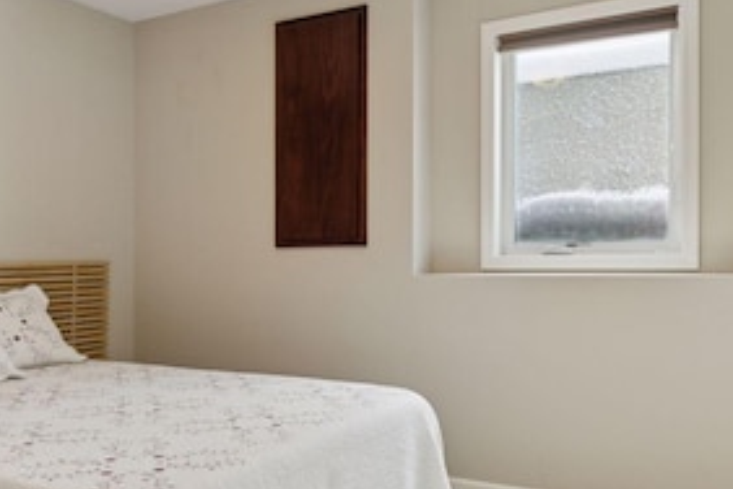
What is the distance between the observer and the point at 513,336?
131 inches

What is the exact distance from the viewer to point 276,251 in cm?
384

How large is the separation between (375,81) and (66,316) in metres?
2.01

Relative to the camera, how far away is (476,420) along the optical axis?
3.40 metres

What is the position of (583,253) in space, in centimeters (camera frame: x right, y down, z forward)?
(95, 4, 342)

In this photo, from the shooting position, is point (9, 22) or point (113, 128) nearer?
point (9, 22)

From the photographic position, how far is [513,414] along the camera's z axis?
131 inches

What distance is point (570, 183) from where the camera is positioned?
3.48 meters

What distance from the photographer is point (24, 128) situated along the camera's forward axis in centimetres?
356

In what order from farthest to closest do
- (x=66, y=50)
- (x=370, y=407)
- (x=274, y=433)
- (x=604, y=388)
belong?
1. (x=66, y=50)
2. (x=604, y=388)
3. (x=370, y=407)
4. (x=274, y=433)

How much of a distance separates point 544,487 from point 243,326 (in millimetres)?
1681

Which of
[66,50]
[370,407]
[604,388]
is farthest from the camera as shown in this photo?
[66,50]

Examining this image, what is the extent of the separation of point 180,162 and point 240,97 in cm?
54

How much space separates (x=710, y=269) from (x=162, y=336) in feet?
9.15

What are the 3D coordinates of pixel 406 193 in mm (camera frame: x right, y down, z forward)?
(171, -239, 3532)

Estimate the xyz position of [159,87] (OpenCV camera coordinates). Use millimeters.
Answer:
(-1224, -920, 4195)

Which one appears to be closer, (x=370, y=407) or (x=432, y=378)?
(x=370, y=407)

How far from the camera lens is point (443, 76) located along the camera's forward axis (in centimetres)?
370

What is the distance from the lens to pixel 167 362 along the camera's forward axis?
4102mm

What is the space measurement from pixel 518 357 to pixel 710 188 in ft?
3.39

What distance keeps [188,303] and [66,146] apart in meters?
1.09

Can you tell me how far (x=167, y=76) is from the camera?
13.7 feet

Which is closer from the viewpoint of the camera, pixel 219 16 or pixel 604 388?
pixel 604 388
